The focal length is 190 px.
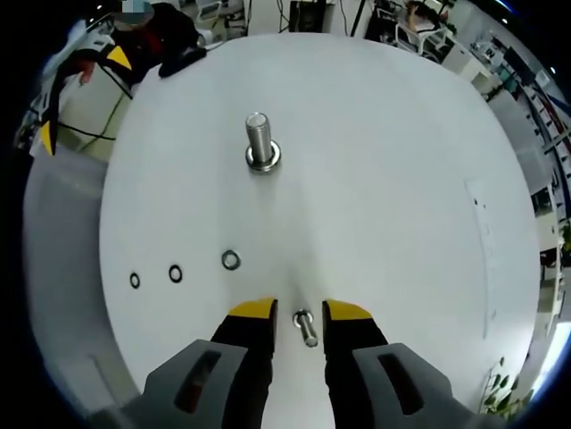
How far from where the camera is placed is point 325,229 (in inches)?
7.15

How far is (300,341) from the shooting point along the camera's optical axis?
0.507 feet

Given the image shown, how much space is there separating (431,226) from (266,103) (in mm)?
265

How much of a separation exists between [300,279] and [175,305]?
0.13 meters

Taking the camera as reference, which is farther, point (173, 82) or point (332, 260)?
point (173, 82)

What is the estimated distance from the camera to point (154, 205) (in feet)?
0.59

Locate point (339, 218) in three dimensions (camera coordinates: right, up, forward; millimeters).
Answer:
(48, 1, 185)

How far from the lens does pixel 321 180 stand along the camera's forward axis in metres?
0.19

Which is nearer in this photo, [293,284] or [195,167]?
[293,284]

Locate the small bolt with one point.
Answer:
(305, 328)

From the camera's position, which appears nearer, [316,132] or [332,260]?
[332,260]

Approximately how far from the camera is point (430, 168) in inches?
8.21

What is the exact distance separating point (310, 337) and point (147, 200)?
0.732 feet

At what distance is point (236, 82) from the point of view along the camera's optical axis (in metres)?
0.23

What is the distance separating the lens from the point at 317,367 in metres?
0.15

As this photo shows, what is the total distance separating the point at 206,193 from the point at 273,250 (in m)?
0.09

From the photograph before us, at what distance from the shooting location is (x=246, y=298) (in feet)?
0.53

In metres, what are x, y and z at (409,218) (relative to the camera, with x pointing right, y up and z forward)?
(0.135, 0.001, 0.189)
